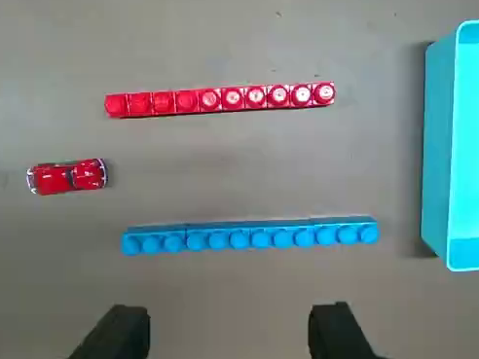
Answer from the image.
Is the blue block at 356,229 or the toy car at 48,179 the larger object?

The blue block is the bigger object.

